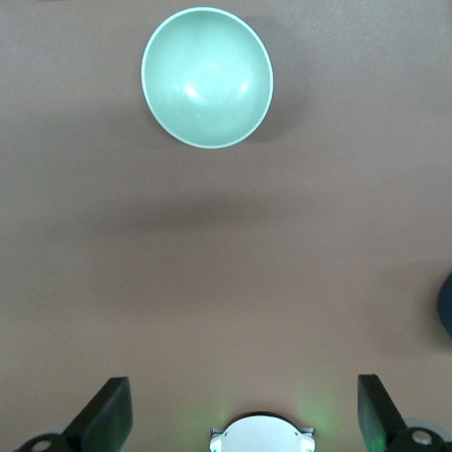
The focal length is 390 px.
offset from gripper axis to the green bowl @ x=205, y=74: 0.060 meters to the left, 0.214 meters up.
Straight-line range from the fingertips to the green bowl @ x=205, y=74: 0.369 meters.
